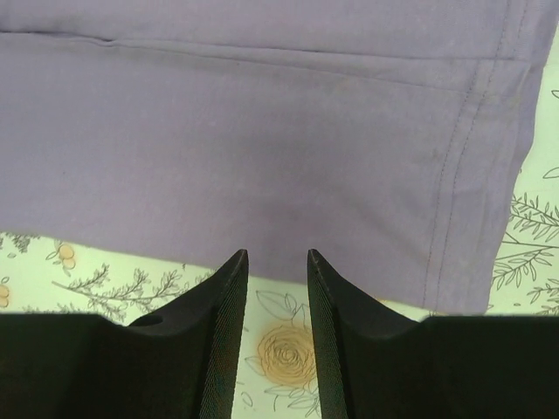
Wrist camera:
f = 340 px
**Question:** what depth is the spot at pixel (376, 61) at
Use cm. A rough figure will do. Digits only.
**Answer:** 16

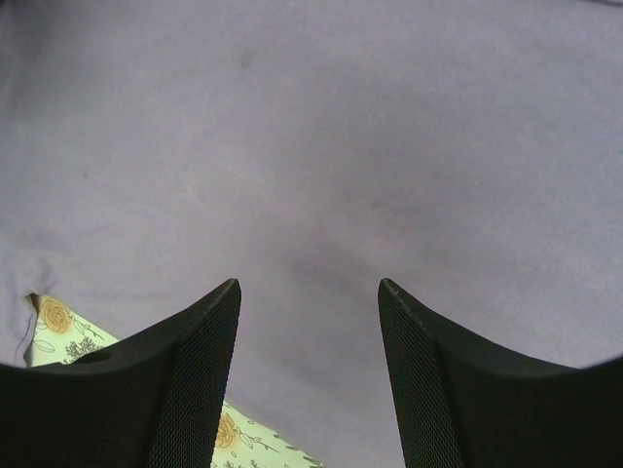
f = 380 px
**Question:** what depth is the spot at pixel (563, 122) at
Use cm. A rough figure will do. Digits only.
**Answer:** 17

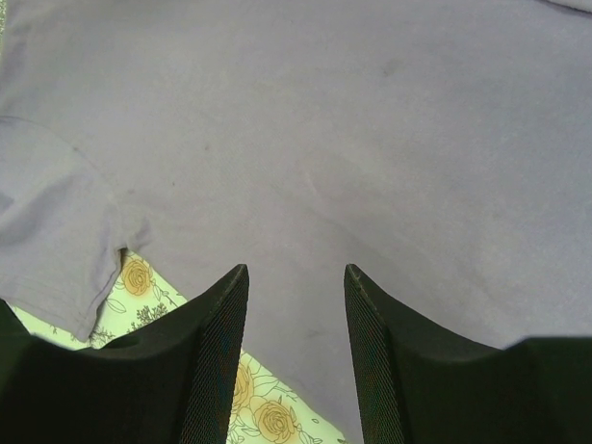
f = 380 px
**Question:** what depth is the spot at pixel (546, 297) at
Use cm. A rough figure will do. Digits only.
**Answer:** 19

